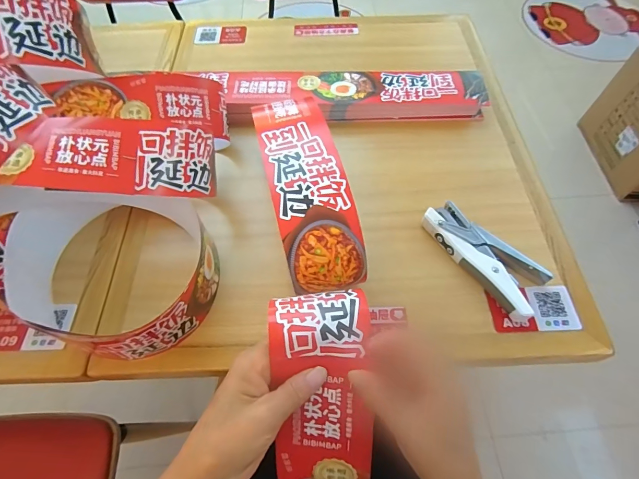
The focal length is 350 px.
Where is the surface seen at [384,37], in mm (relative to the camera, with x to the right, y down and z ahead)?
(128, -400, 691)

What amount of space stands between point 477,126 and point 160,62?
22.90 inches

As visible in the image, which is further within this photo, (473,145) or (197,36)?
(197,36)

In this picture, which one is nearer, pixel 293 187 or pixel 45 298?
pixel 293 187

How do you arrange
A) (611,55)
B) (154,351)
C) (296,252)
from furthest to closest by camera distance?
(611,55) > (154,351) > (296,252)

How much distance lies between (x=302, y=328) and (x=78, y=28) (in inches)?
16.48

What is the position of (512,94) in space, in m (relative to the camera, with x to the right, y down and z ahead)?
(1.101, -0.825, 1.988)

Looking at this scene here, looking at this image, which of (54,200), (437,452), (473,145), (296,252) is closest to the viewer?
(437,452)

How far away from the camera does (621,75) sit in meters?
1.308

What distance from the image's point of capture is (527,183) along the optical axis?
0.509 meters

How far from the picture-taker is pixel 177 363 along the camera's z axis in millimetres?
404

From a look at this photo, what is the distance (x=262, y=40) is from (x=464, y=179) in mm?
484

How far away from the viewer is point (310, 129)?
390mm

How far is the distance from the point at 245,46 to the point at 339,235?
0.530 metres

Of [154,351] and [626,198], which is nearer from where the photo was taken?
[154,351]

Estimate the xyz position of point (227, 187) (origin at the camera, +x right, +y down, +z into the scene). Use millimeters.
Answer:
(-139, -79, 528)

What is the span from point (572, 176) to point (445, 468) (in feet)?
6.525

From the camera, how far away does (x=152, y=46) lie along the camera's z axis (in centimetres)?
68.0

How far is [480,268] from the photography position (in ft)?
1.384

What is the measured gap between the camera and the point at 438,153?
0.542m

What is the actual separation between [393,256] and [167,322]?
280mm

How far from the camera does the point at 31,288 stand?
0.400 m

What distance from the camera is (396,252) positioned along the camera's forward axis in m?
0.463
